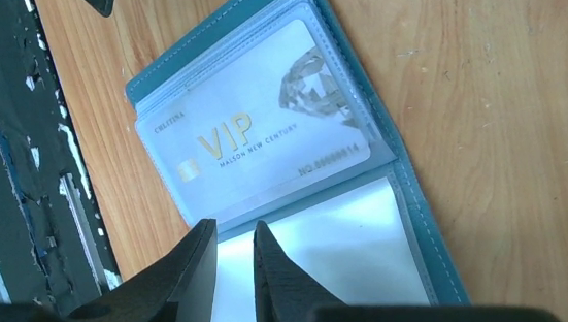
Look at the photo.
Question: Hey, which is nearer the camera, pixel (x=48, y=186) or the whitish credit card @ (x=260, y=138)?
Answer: the whitish credit card @ (x=260, y=138)

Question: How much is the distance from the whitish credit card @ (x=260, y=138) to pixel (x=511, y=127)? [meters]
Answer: 0.085 m

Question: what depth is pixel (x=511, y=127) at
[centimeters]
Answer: 14.9 cm

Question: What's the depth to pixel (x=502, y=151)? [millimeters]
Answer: 151 mm

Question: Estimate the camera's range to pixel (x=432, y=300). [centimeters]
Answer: 15.9 cm

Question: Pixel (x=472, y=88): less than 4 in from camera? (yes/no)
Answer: no

